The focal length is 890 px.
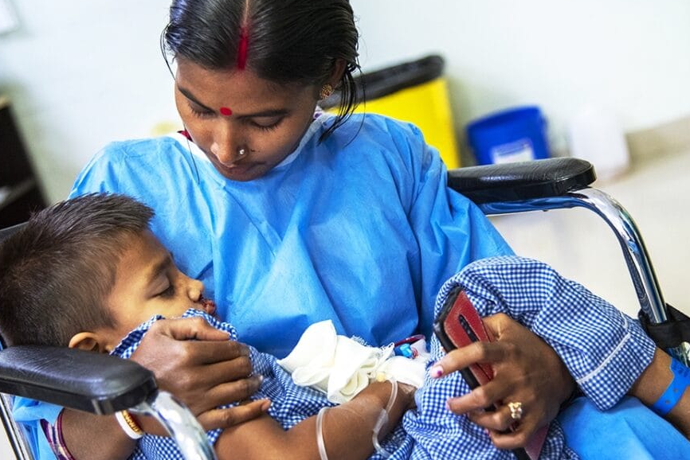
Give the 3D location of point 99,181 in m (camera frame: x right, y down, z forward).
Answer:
(-0.37, -0.07, 1.35)

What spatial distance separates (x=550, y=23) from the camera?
143 inches

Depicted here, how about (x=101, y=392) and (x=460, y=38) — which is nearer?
(x=101, y=392)

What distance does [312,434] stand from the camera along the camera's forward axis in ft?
3.33

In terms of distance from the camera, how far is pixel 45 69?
359cm

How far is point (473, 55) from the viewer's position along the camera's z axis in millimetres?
3713

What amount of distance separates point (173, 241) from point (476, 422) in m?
0.54

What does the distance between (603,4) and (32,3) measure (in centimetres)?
224

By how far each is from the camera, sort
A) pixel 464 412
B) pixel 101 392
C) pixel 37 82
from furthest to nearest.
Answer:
pixel 37 82
pixel 464 412
pixel 101 392

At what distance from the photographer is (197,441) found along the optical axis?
0.82 m

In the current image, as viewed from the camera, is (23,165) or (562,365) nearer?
(562,365)

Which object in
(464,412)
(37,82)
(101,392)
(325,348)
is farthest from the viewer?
(37,82)

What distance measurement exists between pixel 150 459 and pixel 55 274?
0.26 m

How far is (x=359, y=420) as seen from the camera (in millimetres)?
1056

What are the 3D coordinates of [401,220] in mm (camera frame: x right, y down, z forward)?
(88, -15, 1389)

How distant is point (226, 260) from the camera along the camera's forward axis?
1.31 metres

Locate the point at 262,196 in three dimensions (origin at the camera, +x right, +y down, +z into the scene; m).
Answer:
(-0.12, -0.05, 1.34)

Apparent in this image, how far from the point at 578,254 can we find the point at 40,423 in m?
2.01

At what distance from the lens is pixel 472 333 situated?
3.35 ft

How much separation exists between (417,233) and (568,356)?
1.31 feet

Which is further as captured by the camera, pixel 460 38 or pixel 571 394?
pixel 460 38

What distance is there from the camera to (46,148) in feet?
12.1

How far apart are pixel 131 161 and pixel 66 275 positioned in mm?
274
